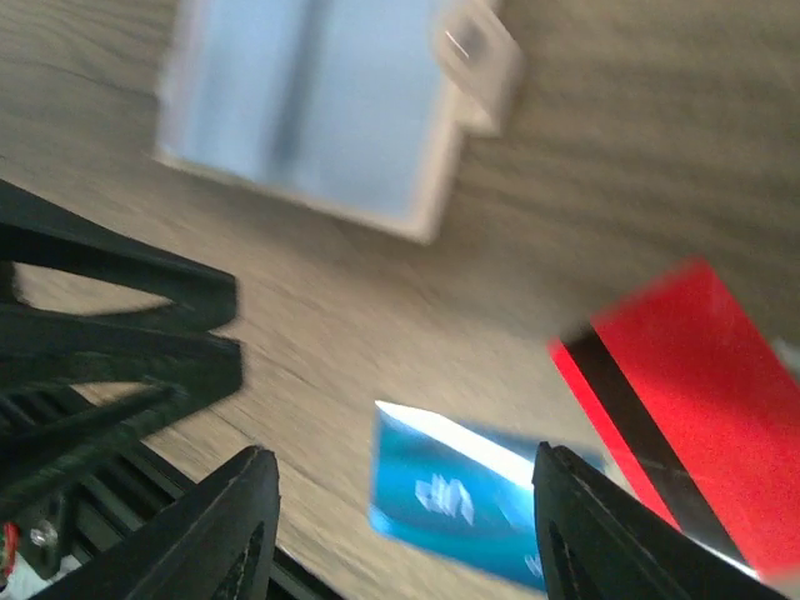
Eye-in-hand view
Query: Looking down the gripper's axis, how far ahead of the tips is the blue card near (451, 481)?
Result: About 6.6 centimeters along the axis.
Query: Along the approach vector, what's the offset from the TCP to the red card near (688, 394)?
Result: Looks like 4.9 centimeters.
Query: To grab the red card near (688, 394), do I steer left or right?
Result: Hmm, right.
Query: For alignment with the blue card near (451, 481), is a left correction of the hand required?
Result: No.
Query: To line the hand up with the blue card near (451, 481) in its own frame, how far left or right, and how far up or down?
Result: It's 1.8 centimeters to the right and 6.8 centimeters down in the gripper's frame.
